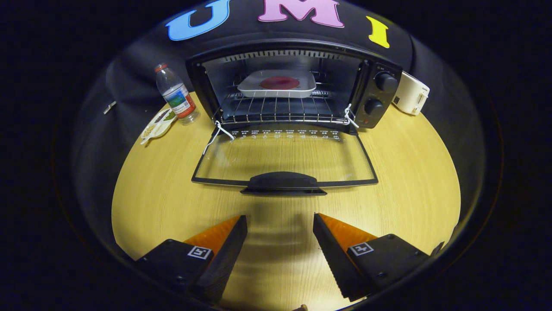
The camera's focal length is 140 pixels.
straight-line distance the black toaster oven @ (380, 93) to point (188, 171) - 15 inches
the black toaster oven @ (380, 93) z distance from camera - 6 inches
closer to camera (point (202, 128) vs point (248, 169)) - Point (248, 169)
